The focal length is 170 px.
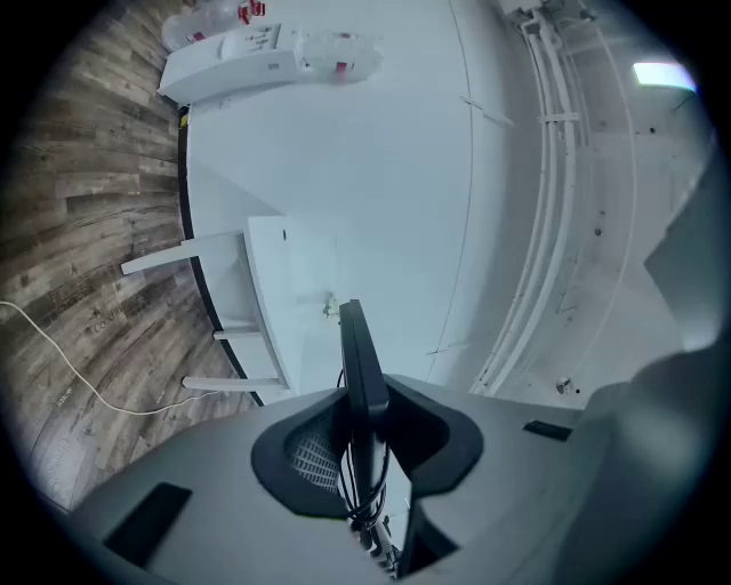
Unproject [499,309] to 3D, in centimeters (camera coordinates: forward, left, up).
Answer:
(197.1, -177.0, -20.7)

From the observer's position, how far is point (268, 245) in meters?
0.68

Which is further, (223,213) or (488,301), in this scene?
(488,301)

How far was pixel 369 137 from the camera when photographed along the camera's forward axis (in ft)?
2.98

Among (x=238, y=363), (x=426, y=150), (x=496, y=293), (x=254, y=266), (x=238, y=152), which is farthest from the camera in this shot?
(x=496, y=293)

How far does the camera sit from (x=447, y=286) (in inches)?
61.93

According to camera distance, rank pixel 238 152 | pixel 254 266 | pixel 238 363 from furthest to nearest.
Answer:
pixel 238 363 → pixel 238 152 → pixel 254 266

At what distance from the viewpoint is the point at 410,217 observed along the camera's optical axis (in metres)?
1.21

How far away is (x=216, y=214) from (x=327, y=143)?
0.86 metres

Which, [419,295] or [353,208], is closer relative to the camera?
[353,208]

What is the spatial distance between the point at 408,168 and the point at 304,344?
164.2 cm

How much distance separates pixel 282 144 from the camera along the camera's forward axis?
0.81m

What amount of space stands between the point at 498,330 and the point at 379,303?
2045mm

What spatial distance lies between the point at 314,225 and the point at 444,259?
111.3 centimetres

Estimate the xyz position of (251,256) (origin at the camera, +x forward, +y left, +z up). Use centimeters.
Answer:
(51.6, 39.0, 12.6)

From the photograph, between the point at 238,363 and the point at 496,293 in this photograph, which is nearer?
the point at 238,363

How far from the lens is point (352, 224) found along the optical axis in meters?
1.14

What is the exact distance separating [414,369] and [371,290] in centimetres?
126.5

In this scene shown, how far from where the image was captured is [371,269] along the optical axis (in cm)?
131.2

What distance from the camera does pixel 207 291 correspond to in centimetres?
105.2

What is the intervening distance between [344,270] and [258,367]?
1269 millimetres

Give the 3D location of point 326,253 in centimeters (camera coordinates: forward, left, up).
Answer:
(118.0, 28.8, 28.6)

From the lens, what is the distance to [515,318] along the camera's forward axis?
148.7 centimetres
